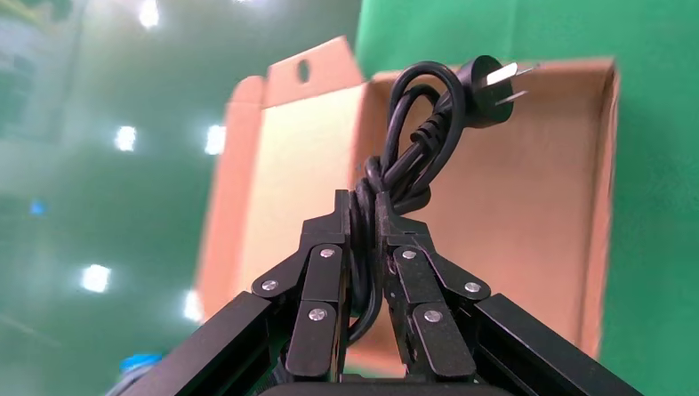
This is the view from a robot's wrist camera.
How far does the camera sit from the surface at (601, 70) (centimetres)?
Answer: 27.3 cm.
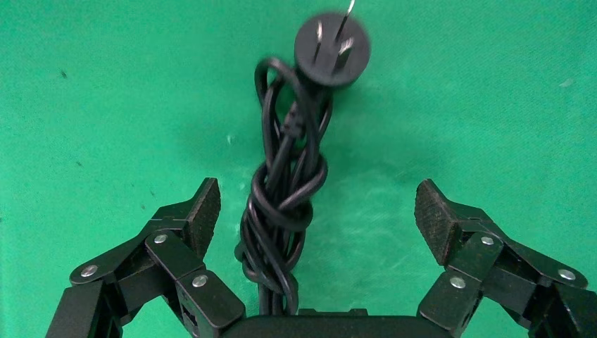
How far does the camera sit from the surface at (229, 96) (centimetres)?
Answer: 18.9 cm.
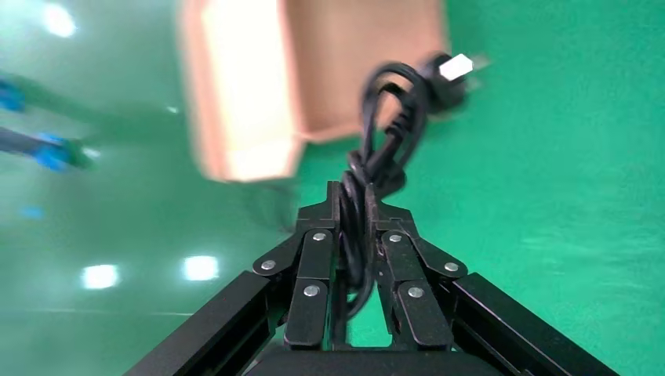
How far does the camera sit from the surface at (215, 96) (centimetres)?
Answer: 54.7 cm.
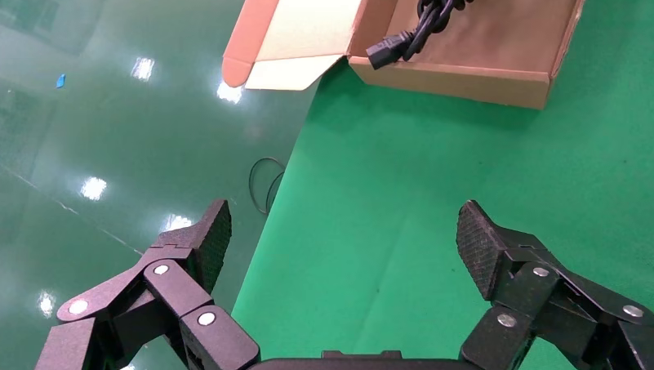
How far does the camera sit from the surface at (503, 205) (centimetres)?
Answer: 31.8 cm.
